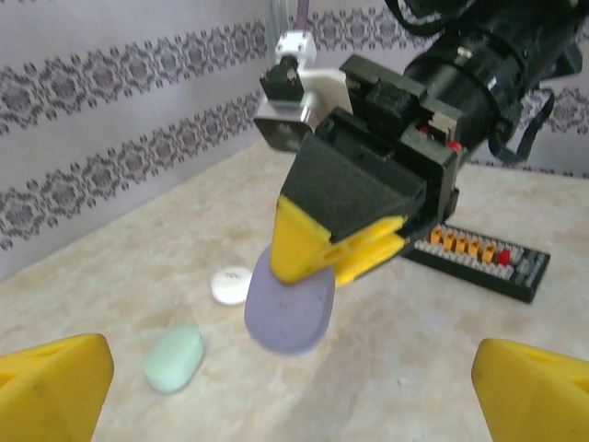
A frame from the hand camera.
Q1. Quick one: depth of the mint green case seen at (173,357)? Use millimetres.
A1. From where the picture was taken, the mint green case seen at (173,357) is about 302mm away.

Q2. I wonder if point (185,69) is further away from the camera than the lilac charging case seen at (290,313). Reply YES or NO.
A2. YES.

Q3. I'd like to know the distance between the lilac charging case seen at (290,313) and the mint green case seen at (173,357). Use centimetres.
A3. A straight line from the lilac charging case seen at (290,313) to the mint green case seen at (173,357) would be 17.9cm long.

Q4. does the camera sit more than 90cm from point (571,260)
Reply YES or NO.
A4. NO.

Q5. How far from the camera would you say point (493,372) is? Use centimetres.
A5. From where the picture was taken, point (493,372) is about 8.7cm away.

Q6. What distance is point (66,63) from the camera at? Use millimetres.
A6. Point (66,63) has a depth from the camera of 478mm.

